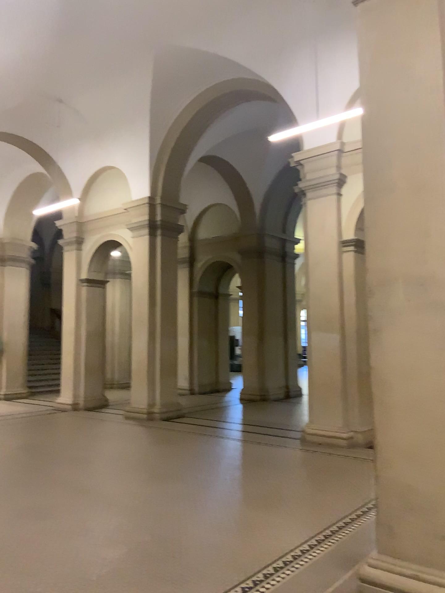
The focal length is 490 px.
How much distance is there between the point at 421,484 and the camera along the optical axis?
2.92 metres

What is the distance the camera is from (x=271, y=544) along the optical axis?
3.85 m

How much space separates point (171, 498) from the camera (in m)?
4.88

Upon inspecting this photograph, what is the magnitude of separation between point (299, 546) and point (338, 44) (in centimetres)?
372

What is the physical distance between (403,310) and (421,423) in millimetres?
688

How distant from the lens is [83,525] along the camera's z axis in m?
4.24

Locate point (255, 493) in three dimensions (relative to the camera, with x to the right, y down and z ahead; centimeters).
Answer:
(34, 206, 499)

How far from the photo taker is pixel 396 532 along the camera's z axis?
3006 millimetres

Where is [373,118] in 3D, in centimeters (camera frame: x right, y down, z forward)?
(101, -114, 328)

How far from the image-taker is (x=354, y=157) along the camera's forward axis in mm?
3344

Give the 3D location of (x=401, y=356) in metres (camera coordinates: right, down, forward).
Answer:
(1.11, 0.41, 3.06)

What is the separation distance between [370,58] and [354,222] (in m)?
1.11

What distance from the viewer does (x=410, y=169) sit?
10.2 ft

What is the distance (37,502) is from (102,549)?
1320mm

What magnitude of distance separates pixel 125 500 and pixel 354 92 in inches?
163

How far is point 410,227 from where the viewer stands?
121 inches

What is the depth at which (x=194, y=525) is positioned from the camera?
13.9 ft
